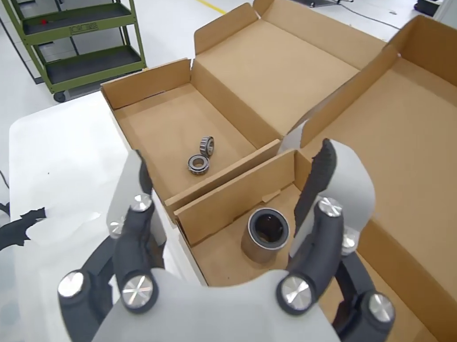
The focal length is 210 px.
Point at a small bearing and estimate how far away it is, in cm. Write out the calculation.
Position in the image: (199, 165)
Endpoints: (187, 164), (209, 164)
Size in the image = 209 - 187 = 22 px
Actual size ≈ 3.8 cm
Depth = focal length · actual size / size in the image = 210 · 3.8 / 22 = 36.3 cm
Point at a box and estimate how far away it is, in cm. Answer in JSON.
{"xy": [236, 95], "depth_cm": 41.3}
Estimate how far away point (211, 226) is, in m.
0.294
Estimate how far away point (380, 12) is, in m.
2.714
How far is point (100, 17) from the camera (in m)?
1.202
